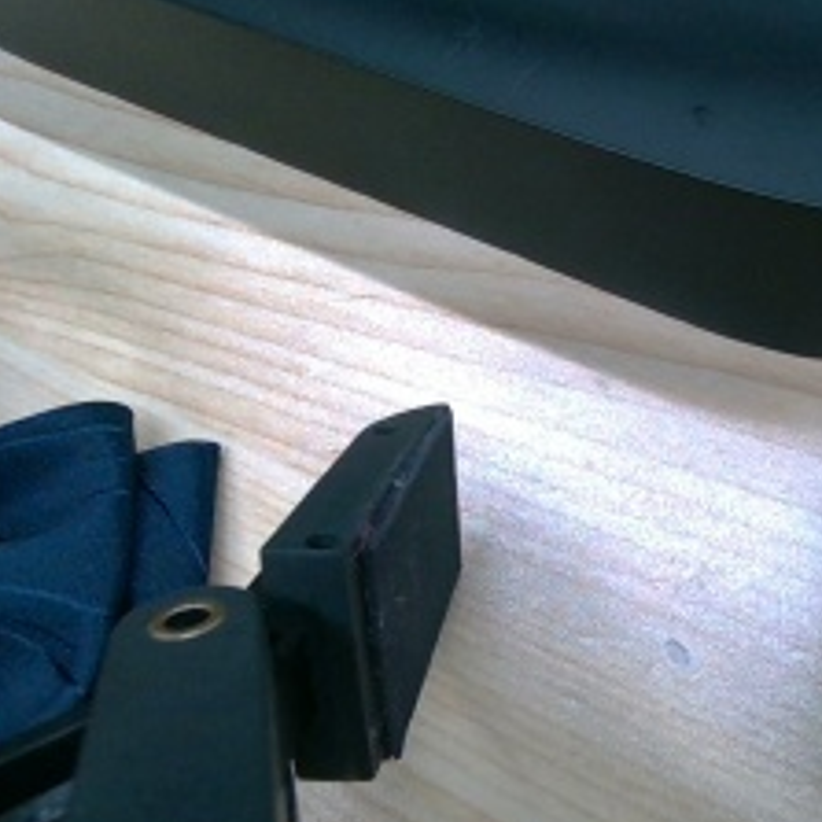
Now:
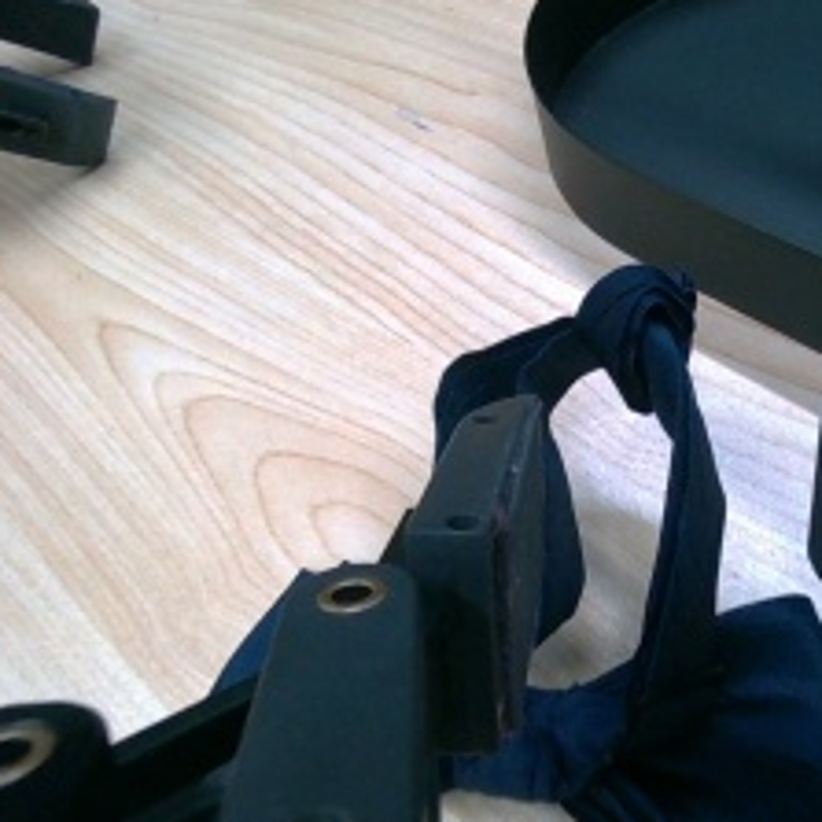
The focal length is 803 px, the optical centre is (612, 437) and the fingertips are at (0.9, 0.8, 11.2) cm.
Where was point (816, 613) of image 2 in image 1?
[133, 421]
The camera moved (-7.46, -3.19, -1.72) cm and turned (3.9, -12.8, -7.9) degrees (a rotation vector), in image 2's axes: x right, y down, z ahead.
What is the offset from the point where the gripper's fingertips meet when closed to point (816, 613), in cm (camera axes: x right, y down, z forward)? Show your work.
Same point in image 1: (133, 421)
Lens distortion: small
Corrected for the turn = (133, 421) rotated by (-3.9, 12.8, 7.9) degrees = (353, 427)
Disparity in x = 353 - 816 = -463 px
Pixels from centre = 353 - 612 = -259 px
Depth = (focal length · move right - pixels from centre · move ahead) / disparity = (803 · (-7.46) - (-259) · (-1.72)) / (-463) = (-5990.38 - 445.48) / (-463) = -6435.86 / (-463) = 13.9 cm
Right of the camera = (x - centre x) · depth / focal length = (816 - 612) · 13.9 / 803 = 3.5 cm
Down from the camera = (y - centre y) · depth / focal length = (613 - 437) · 13.9 / 803 = 3.0 cm
Offset = (right, down, depth) - fingertips = (3.5, 3.0, 13.9) - (0.9, 0.8, 11.2) = (2.6, 2.2, 2.7) cm
Is that point where the fingertips would close? no
